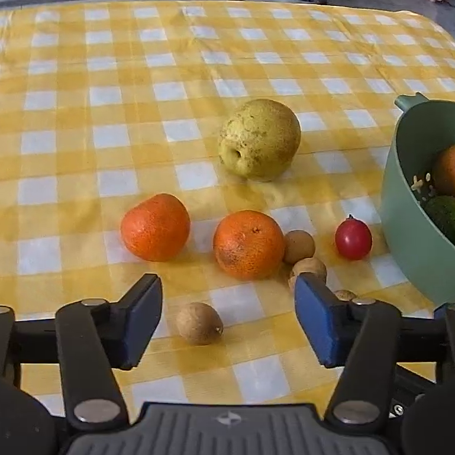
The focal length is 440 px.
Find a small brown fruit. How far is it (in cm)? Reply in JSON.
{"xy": [199, 323], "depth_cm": 24.0}
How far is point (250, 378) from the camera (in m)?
0.245
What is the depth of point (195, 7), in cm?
54.5
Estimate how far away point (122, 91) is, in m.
0.406
